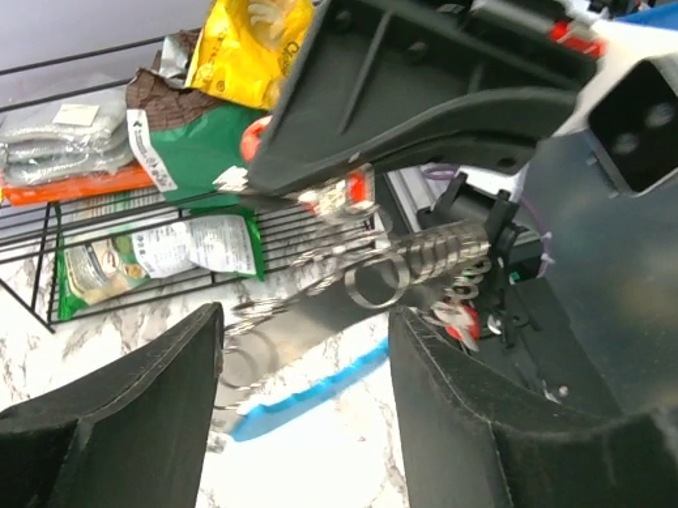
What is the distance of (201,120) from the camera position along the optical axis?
465mm

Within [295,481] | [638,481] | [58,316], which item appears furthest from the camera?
[58,316]

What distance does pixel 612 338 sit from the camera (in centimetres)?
58.5

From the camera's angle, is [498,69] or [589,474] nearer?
[589,474]

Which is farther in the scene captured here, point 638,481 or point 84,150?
point 84,150

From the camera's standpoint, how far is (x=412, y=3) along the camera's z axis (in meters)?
0.18

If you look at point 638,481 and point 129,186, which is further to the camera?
point 129,186

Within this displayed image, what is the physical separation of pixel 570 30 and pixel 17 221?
0.70m

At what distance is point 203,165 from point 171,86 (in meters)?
0.08

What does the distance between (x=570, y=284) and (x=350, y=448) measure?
0.33 m

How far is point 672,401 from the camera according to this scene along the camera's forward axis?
0.54 meters

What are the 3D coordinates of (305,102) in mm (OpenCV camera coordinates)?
(-12, -53, 179)

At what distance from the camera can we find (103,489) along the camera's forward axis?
72mm

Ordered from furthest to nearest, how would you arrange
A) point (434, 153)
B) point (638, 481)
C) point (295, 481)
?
point (295, 481), point (434, 153), point (638, 481)

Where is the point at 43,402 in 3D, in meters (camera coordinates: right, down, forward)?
(-0.046, 0.023, 0.078)

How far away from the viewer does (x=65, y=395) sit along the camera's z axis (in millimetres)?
82

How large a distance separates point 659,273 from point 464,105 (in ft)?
1.89

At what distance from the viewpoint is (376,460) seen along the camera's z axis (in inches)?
20.81

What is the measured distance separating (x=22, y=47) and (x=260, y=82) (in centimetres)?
33.0

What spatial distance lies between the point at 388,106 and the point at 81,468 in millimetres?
153

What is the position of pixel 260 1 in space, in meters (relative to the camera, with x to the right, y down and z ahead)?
(-0.074, -0.236, 0.474)

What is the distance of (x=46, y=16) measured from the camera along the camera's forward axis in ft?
1.83

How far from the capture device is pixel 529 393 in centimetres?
8.8
